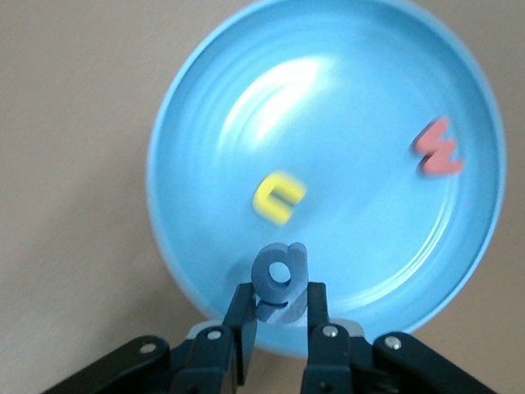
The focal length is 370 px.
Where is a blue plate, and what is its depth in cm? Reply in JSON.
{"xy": [318, 87], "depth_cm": 21.1}
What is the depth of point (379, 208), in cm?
22.3
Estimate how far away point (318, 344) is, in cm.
11.1
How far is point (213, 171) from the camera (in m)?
0.200
